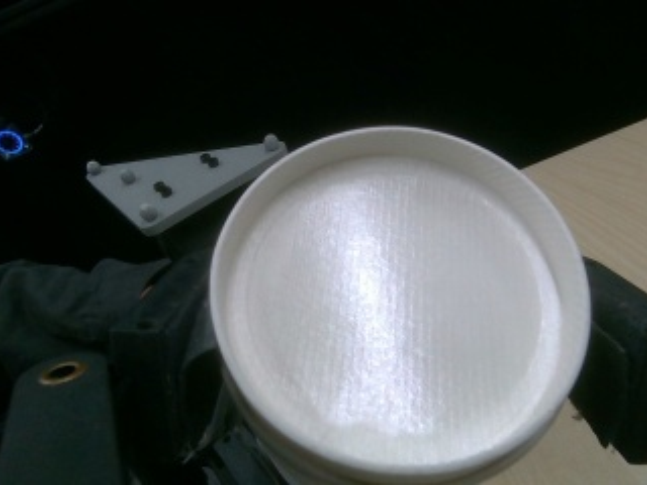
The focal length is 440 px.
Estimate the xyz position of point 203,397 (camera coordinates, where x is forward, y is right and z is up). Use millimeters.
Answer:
(76, -20, -26)

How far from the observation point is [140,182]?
0.18 meters

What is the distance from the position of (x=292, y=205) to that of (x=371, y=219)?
16 mm

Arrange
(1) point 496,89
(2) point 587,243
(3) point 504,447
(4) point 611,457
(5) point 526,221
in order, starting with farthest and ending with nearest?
(1) point 496,89 → (2) point 587,243 → (4) point 611,457 → (5) point 526,221 → (3) point 504,447

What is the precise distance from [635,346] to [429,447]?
0.122 ft

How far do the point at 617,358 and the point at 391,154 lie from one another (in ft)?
0.18

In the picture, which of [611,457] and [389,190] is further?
[611,457]

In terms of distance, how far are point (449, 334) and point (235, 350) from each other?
1.45 inches

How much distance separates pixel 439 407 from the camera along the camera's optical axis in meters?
0.07

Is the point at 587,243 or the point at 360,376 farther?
the point at 587,243

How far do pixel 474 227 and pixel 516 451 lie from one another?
0.132 feet

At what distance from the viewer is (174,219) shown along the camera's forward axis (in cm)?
17.0

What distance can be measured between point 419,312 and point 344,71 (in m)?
0.75

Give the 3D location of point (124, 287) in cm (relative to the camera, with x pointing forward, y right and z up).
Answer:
(31.4, -14.0, -3.2)

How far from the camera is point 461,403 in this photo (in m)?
0.07

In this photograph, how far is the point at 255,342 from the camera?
74 mm

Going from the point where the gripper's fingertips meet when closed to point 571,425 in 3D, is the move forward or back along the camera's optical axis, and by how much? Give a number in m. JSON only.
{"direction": "forward", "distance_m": 0.129}

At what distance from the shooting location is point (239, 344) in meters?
0.07

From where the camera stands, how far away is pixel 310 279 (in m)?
0.08

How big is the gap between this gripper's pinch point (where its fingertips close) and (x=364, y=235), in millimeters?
29

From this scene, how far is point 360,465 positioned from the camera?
6.1cm

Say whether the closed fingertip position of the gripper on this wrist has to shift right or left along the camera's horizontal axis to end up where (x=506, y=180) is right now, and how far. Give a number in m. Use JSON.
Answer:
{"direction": "right", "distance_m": 0.023}

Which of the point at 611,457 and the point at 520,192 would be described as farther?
the point at 611,457

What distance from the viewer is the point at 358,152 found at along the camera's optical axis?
91mm

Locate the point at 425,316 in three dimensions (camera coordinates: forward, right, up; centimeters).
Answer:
(7.8, 1.8, -1.3)

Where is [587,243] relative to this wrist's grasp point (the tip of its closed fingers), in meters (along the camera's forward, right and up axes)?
(0.237, 0.202, 0.006)

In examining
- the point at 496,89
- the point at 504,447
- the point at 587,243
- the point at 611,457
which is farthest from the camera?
the point at 496,89
